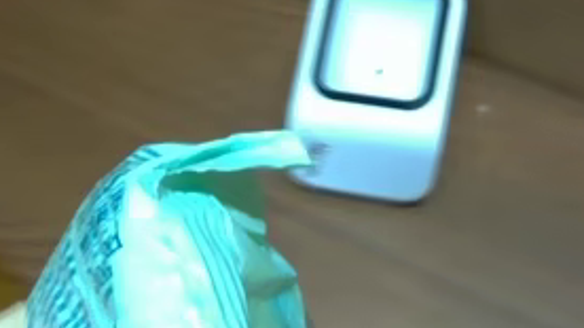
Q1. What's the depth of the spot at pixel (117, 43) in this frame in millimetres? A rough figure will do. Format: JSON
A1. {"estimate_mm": 545}

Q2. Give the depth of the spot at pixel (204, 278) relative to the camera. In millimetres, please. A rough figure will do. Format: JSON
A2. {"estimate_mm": 88}

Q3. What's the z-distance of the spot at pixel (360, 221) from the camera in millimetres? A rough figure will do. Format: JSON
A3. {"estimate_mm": 446}

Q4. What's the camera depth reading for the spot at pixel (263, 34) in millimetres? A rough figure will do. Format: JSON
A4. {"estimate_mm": 534}

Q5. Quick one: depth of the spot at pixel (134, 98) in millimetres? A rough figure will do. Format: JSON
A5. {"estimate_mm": 515}

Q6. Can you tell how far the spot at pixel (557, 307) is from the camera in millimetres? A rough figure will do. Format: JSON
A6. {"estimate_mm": 406}

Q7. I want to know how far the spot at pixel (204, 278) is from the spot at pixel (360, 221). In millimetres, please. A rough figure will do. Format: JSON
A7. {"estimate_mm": 363}

